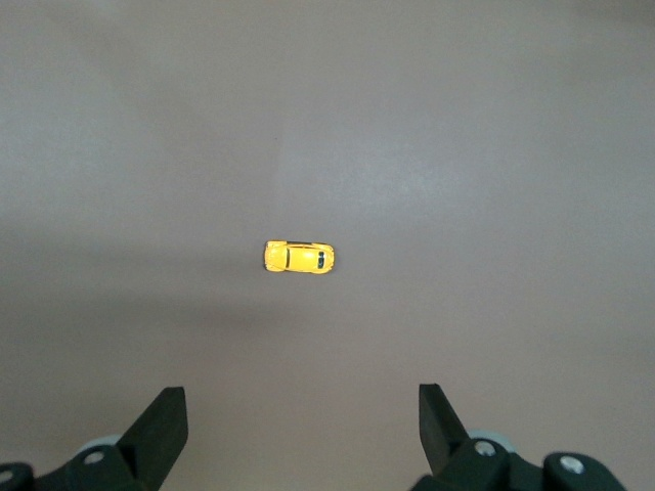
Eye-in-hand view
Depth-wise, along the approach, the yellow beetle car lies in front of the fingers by 17 inches.
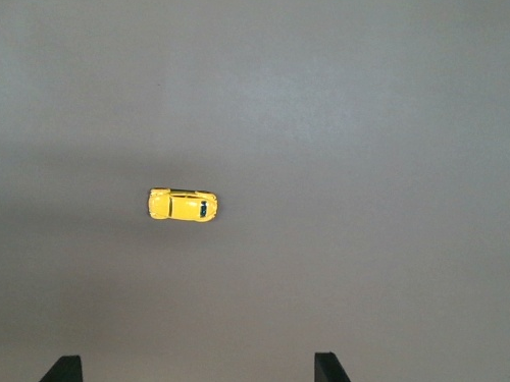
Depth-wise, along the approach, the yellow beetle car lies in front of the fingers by 17 inches.
